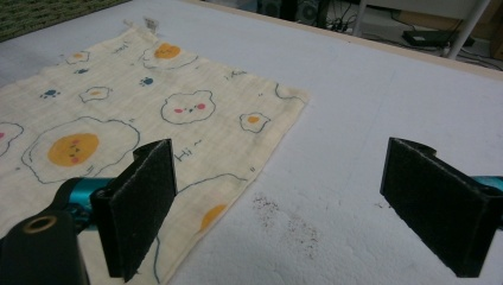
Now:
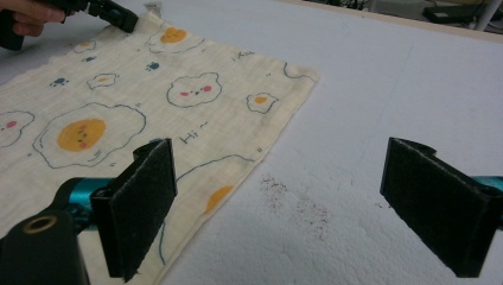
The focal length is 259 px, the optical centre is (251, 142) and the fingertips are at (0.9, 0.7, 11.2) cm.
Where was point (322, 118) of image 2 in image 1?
[311, 139]
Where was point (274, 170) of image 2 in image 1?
[266, 189]
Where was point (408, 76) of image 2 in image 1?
[391, 101]
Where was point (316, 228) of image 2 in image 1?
[306, 247]
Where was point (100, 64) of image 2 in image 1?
[93, 77]
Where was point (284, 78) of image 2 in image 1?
[275, 99]
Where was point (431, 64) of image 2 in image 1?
[411, 90]
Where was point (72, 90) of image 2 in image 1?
[64, 103]
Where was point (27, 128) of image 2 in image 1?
[16, 141]
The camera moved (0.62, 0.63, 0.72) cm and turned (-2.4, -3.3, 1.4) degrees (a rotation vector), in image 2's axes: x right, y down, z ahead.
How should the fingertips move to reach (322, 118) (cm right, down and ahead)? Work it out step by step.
Same point in image 1: (311, 139)
Lens distortion: small
Without the rotation = (311, 139) rotated by (2.4, 3.3, -1.4) degrees = (327, 126)
Parallax in y = 126 − 118 = 8 px, too small to triangulate
Estimated depth ≈ 21.0 cm
Right of the camera = (x − centre x) × depth ÷ focal length = (322 − 251) × 21.0 ÷ 259 = 5.8 cm
Down from the camera = (y − centre y) × depth ÷ focal length = (118 − 142) × 21.0 ÷ 259 = -1.9 cm
From the fingertips = (right, down, depth) − fingertips = (5.8, -1.9, 21.0) − (0.9, 0.7, 11.2) = (4.9, -2.6, 9.8) cm
Between the fingers? no
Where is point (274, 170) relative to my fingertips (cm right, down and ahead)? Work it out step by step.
Same point in image 1: (266, 189)
Lens distortion: small
Without the rotation = (266, 189) rotated by (2.4, 3.3, -1.4) degrees = (282, 178)
Parallax in x = 282 − 274 = 8 px, too small to triangulate
Estimated depth ≈ 17.7 cm
Right of the camera = (x − centre x) × depth ÷ focal length = (274 − 251) × 17.7 ÷ 259 = 1.6 cm
Down from the camera = (y − centre y) × depth ÷ focal length = (170 − 142) × 17.7 ÷ 259 = 1.9 cm
From the fingertips = (right, down, depth) − fingertips = (1.6, 1.9, 17.7) − (0.9, 0.7, 11.2) = (0.7, 1.2, 6.5) cm
Between the fingers? no
